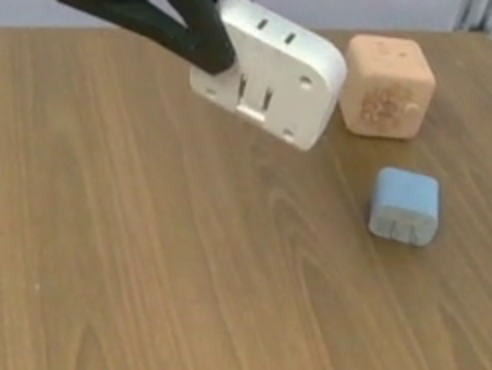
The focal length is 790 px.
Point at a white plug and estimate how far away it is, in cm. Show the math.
Position in the image: (283, 83)
Edges: (245, 116), (293, 24)
Size in pixels = sqrt((293 - 245)^2 + (116 - 24)^2) = 104 px
Actual size ≈ 4.5 cm
Distance from the camera = focal length * actual size / size in pixels = 790 * 4.5 / 104 = 34.2 cm
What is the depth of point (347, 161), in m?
0.578
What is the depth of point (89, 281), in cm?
45.5
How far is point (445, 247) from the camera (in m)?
0.524
